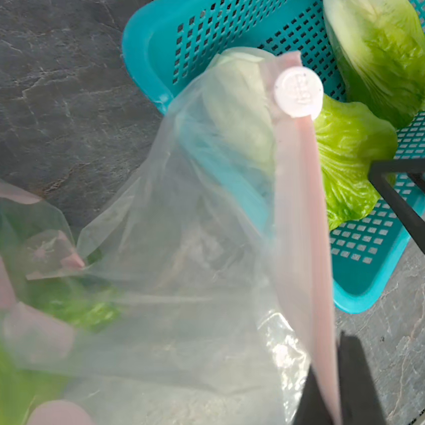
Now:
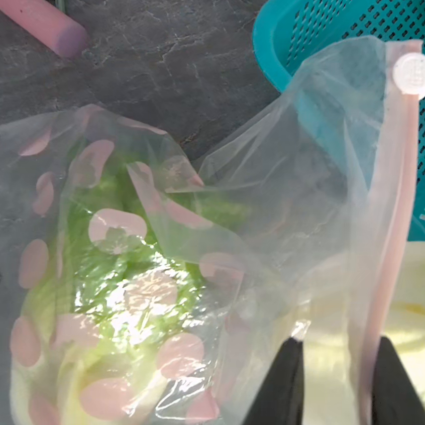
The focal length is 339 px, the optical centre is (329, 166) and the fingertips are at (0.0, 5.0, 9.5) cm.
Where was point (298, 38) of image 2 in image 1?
[185, 55]
